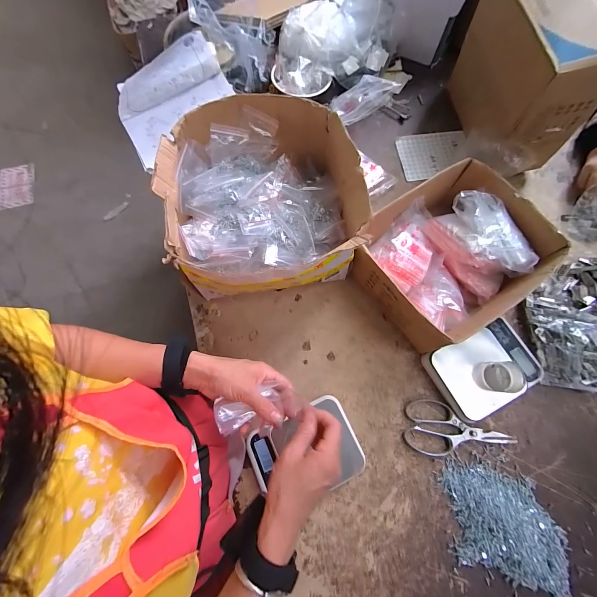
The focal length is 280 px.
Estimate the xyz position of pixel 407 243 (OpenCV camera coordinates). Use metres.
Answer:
(0.223, -0.114, 0.569)

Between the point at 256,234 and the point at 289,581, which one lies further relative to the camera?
the point at 256,234

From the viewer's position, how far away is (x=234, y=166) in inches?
22.27

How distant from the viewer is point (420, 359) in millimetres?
568

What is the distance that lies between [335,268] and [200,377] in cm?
28.6

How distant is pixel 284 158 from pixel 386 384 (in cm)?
49.6

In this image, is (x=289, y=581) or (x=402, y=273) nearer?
(x=289, y=581)

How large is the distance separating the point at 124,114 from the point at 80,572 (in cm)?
96.2

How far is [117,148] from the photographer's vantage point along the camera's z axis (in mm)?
1991

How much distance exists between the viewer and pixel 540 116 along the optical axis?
544 millimetres

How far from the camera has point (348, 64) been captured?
752 millimetres

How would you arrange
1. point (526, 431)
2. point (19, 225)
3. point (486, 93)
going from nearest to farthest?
point (526, 431), point (486, 93), point (19, 225)

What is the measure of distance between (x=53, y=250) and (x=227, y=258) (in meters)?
2.084

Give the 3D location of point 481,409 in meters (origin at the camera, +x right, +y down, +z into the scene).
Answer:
(0.344, 0.209, 0.521)

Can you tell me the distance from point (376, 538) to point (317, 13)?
1.188 metres

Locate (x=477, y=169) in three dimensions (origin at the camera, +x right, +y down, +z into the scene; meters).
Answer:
(0.366, -0.265, 0.569)

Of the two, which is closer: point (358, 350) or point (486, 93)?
point (358, 350)

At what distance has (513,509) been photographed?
0.483m

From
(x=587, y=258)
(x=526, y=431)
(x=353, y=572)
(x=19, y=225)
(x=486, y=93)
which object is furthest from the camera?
(x=19, y=225)

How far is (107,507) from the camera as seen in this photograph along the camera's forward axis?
0.214 m

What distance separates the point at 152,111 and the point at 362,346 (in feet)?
2.721

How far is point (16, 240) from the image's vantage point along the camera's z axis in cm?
182.4

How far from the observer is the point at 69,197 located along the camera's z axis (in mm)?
1874
